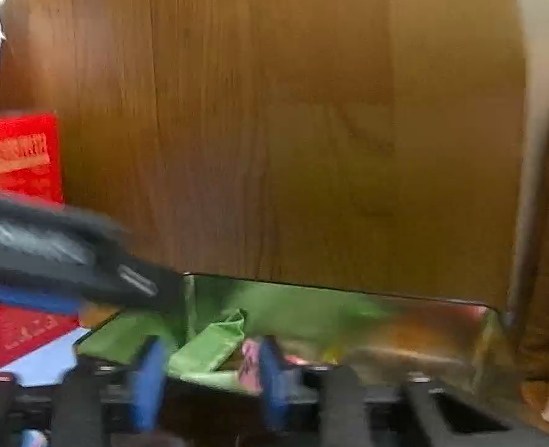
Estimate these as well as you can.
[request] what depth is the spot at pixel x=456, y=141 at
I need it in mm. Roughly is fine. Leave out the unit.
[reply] 276
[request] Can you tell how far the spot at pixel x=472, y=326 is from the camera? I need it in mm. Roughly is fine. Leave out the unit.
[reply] 251
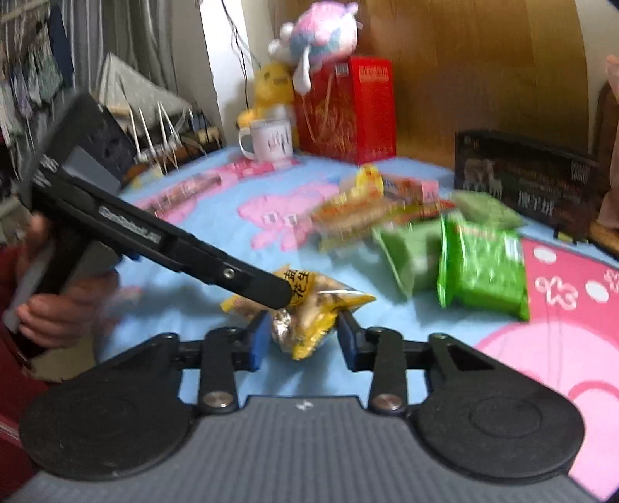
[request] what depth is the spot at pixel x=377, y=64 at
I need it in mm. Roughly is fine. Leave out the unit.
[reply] 406
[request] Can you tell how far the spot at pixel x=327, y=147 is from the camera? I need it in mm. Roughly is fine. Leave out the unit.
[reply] 536
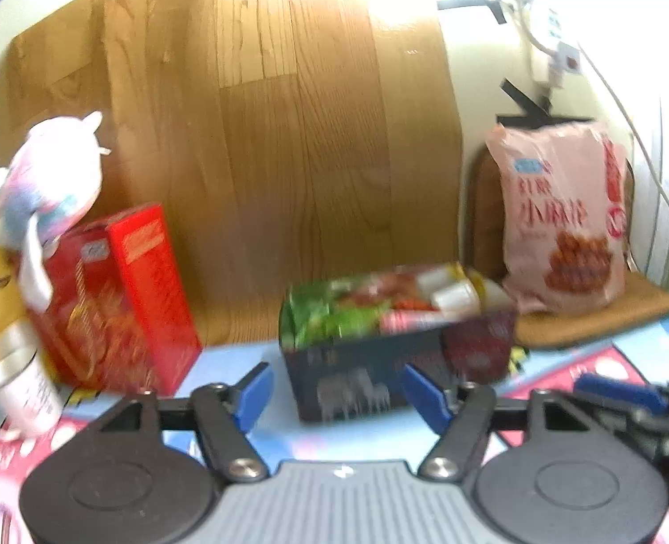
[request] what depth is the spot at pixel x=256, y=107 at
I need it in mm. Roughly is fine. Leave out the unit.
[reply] 319
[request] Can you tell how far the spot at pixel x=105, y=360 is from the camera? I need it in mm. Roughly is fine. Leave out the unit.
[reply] 290
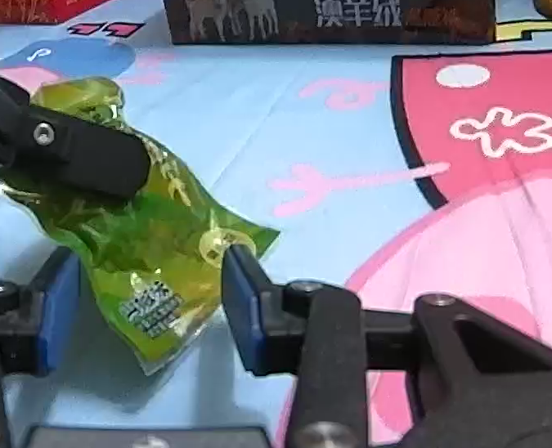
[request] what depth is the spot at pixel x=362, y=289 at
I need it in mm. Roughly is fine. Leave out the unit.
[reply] 173
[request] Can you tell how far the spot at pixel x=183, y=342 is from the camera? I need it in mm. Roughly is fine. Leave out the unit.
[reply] 145
